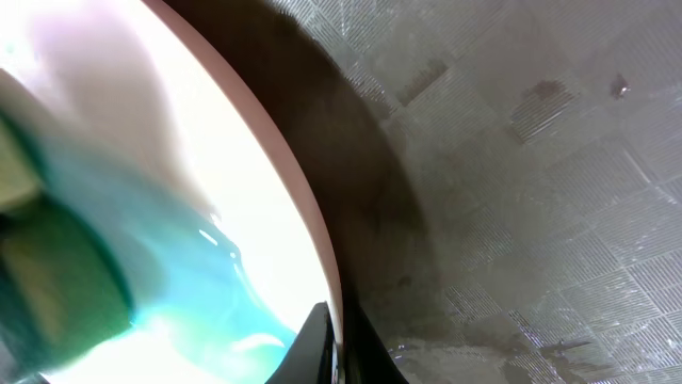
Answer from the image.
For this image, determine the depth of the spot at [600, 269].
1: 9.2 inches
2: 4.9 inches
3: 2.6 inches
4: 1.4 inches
3
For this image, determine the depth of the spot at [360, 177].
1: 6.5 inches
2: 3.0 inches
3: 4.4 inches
2
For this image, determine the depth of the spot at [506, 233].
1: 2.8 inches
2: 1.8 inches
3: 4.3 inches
1
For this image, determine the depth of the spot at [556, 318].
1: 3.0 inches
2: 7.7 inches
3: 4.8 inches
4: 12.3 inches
1
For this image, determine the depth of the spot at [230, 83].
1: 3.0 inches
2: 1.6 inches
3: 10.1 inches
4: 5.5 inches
1
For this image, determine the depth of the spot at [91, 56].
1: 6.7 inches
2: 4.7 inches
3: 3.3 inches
3
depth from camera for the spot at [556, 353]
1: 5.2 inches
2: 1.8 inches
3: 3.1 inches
3
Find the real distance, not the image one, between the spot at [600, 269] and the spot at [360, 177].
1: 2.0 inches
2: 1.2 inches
1
